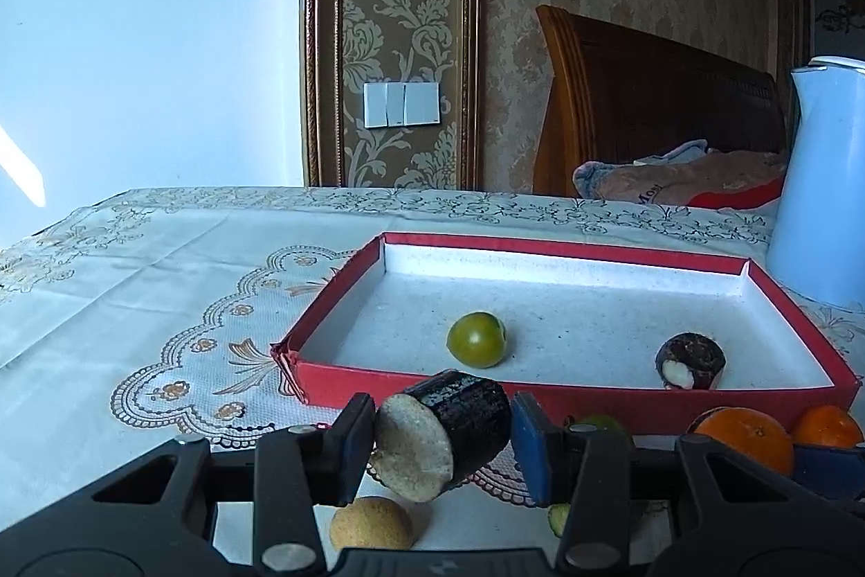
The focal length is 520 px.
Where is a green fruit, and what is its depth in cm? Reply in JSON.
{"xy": [476, 336], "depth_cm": 29.1}
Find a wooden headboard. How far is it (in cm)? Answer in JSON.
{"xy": [630, 95], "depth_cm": 134.4}
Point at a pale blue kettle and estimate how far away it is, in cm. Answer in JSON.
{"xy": [841, 233], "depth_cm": 37.3}
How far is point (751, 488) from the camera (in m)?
0.074
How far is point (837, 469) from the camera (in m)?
0.133
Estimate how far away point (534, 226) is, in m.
0.554
